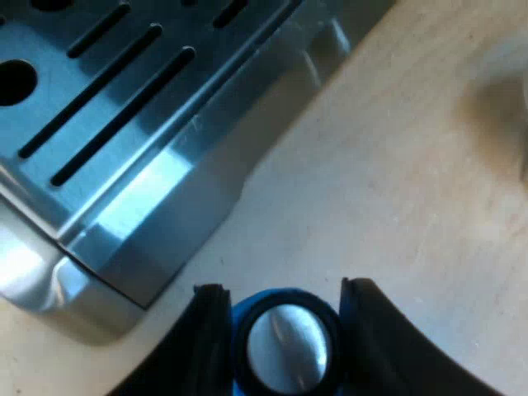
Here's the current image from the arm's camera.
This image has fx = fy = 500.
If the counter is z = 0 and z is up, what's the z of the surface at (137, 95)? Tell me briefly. Its height is 0.057 metres.
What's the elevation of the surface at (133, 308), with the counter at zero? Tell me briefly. It's 0.025 metres up.
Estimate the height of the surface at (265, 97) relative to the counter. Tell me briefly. Its height is 0.048 metres.
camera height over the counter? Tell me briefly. It's 0.205 metres up.
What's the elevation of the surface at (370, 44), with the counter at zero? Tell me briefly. It's 0.000 metres up.
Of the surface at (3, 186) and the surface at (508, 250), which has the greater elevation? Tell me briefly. It's the surface at (3, 186).
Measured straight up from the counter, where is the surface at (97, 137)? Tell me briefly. Its height is 0.057 metres.
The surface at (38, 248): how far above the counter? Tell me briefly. Its height is 0.057 metres.
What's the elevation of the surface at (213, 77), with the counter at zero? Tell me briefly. It's 0.057 metres up.
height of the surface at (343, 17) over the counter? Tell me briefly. It's 0.045 metres up.
